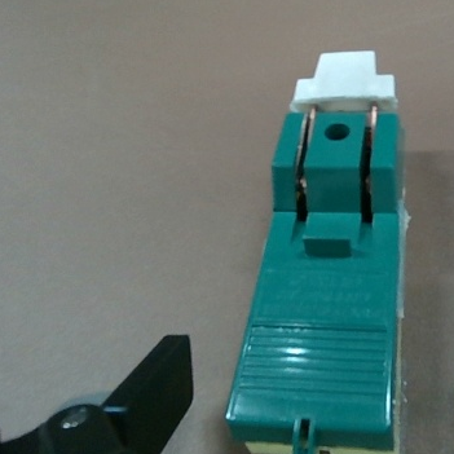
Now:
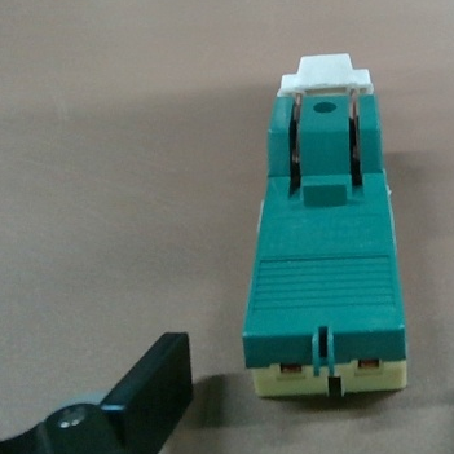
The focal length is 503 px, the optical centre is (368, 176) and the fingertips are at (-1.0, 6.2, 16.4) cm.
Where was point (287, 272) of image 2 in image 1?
[278, 342]
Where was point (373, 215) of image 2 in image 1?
[377, 273]
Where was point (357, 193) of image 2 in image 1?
[365, 239]
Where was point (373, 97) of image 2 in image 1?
[395, 115]
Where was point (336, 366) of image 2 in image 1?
[322, 446]
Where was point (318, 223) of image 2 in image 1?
[317, 280]
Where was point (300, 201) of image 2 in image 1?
[302, 248]
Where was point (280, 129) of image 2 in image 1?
[284, 164]
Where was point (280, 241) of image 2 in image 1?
[274, 300]
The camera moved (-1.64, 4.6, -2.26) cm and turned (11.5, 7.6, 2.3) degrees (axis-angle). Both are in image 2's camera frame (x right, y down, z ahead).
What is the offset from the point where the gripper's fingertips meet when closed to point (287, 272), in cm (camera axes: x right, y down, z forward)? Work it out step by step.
In image 1: (278, 342)
Lens distortion: small
Without the rotation = (278, 342) rotated by (-11.5, -7.6, -2.3) degrees = (204, 478)
Parallax in y = 478 - 272 = 206 px
Pixels from centre = 478 - 176 = 302 px
Depth = (focal length * move down - pixels from centre * move ahead) / parallax = (503 * 4.6 - 302 * (-2.26)) / 206 = (2313.8 - (-682.52)) / 206 = 2996.32 / 206 = 14.5 cm
Right of the camera = (x - centre x) * depth / focal length = (287 - 368) * 14.5 / 503 = -2.3 cm
Down from the camera = (y - centre y) * depth / focal length = (272 - 176) * 14.5 / 503 = 2.8 cm
Offset = (right, down, depth) - fingertips = (-2.3, 2.8, 14.5) - (-1.0, 6.2, 16.4) = (-1.3, -3.4, -1.9) cm
Is that point where the fingertips would close? no
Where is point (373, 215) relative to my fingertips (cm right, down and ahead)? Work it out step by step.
In image 1: (377, 273)
Lens distortion: small
Without the rotation = (377, 273) rotated by (-11.5, -7.6, -2.3) degrees = (315, 385)
Parallax in y = 385 - 215 = 170 px
Pixels from centre = 385 - 176 = 209 px
Depth = (focal length * move down - pixels from centre * move ahead) / parallax = (503 * 4.6 - 209 * (-2.26)) / 170 = (2313.8 - (-472.34)) / 170 = 2786.14 / 170 = 16.4 cm
Right of the camera = (x - centre x) * depth / focal length = (373 - 368) * 16.4 / 503 = 0.2 cm
Down from the camera = (y - centre y) * depth / focal length = (215 - 176) * 16.4 / 503 = 1.3 cm
Offset = (right, down, depth) - fingertips = (0.2, 1.3, 16.4) - (-1.0, 6.2, 16.4) = (1.2, -4.9, 0.0) cm
Is that point where the fingertips would close? no
